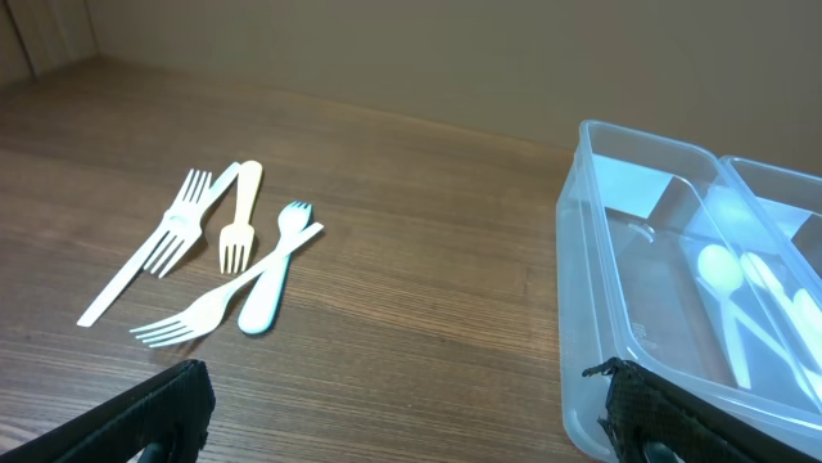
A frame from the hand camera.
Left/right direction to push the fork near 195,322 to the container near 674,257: right.
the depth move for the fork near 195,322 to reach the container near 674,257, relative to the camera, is farther
